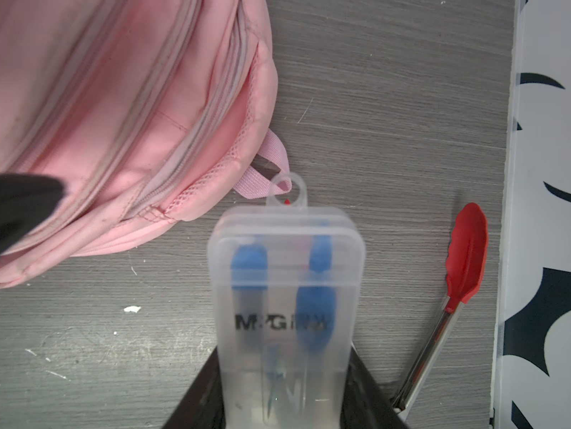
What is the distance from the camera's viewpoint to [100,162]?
0.423ft

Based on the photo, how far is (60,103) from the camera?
11.5cm

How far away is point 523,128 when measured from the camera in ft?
0.900

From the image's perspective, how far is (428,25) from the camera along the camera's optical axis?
0.834 feet

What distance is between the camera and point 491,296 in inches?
10.33

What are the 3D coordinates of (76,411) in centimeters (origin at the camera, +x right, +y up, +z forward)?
(-17.2, -15.1, 19.9)

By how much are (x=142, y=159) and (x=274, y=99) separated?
9.4 cm

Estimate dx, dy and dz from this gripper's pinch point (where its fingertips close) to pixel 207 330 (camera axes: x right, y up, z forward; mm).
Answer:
(-76, -44, 119)

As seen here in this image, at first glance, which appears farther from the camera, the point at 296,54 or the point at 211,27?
the point at 296,54

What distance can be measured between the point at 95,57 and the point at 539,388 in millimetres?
483

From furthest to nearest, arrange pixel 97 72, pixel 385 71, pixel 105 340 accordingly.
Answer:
pixel 385 71 → pixel 105 340 → pixel 97 72

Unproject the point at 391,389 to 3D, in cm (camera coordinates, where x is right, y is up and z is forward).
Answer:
(10.7, -16.4, 23.8)

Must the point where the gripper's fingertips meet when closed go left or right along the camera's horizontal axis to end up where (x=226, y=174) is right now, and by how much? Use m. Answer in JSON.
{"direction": "left", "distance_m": 0.047}

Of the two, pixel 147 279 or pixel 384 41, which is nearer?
pixel 147 279

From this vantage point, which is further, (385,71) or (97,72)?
(385,71)

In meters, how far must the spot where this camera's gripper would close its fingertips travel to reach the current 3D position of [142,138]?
0.138

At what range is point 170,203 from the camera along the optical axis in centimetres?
16.3

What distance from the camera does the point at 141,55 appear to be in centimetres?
12.6

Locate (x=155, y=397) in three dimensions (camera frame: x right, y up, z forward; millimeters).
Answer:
(-111, -146, 207)

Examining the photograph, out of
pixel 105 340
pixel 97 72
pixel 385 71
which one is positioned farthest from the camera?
pixel 385 71

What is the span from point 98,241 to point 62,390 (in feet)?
0.446

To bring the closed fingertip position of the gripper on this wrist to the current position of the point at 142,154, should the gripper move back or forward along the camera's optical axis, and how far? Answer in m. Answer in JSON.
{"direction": "forward", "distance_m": 0.048}

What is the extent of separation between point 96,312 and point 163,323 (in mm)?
54

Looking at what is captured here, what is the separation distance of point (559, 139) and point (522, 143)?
5.1 cm

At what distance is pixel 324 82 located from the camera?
0.765 feet

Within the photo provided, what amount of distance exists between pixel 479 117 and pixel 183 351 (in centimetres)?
37.5

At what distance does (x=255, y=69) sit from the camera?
16.5 cm
